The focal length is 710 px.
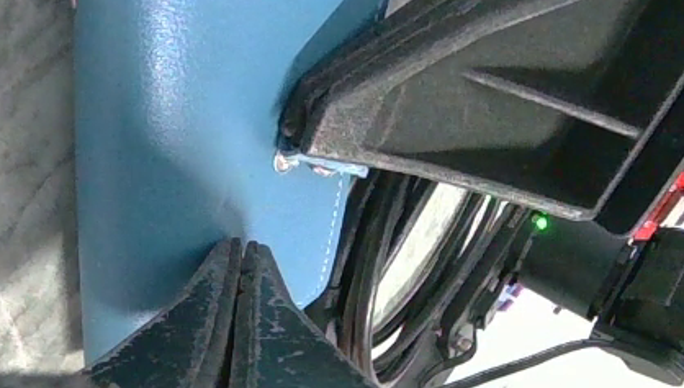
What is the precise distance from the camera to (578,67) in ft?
0.539

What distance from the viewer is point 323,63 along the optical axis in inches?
5.49

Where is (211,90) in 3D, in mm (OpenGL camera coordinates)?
(-23, 18, -121)

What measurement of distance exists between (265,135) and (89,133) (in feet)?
0.119

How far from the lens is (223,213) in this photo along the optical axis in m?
0.142

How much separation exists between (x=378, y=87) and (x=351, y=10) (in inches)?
0.68

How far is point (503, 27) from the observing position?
142 mm

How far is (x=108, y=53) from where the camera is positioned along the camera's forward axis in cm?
10.7

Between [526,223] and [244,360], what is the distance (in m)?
0.409

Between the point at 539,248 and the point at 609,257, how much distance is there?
41 mm

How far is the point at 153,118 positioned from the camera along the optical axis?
11.5 cm

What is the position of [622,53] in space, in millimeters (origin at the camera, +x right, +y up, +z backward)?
(64, 32, -168)

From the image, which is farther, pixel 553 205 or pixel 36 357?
pixel 553 205

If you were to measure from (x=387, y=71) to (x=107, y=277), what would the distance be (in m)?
0.067

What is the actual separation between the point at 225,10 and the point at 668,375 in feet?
1.290

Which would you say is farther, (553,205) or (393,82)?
(553,205)

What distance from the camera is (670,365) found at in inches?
16.32

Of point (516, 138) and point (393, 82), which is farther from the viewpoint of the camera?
point (516, 138)

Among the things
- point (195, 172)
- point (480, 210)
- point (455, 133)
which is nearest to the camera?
point (195, 172)

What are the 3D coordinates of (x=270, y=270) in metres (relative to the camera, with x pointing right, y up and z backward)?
(-0.013, -0.013, -0.122)

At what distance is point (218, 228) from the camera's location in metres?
0.143

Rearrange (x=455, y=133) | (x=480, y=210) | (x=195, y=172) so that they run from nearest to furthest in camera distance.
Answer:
1. (x=195, y=172)
2. (x=455, y=133)
3. (x=480, y=210)

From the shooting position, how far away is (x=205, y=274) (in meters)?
0.118
